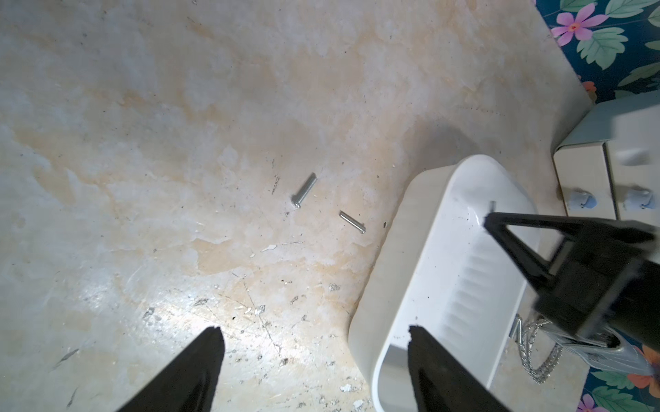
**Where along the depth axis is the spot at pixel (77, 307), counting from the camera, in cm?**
That's 16.3 centimeters.

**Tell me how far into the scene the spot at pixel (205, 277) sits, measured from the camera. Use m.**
Somewhere near 0.192 meters.

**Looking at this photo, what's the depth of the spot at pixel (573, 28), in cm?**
Close to 34.8 centimeters.

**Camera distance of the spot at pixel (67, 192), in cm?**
About 15.7 centimeters from the camera.

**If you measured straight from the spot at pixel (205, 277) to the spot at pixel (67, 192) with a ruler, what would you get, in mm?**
roughly 107 millimeters

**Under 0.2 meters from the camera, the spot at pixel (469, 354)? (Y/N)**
N

